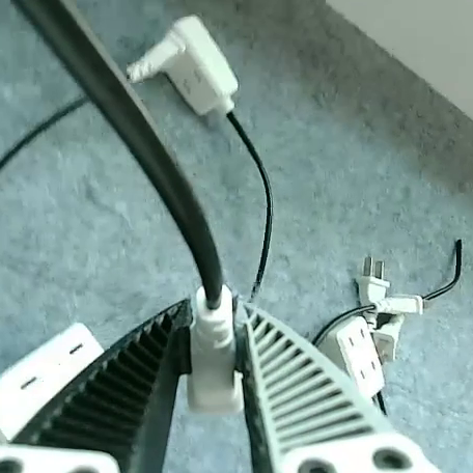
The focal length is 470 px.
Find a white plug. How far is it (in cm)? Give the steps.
Pixel: (188, 54)
Endpoints: (159, 43), (225, 113)
Apparent size = √((225 − 159)² + (113 − 43)²) = 96 px
Actual size ≈ 5.2 cm
Depth = focal length × actual size ÷ apparent size = 470 × 5.2 ÷ 96 = 25.5 cm
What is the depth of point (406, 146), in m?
0.415
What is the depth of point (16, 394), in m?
0.174
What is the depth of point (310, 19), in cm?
37.8
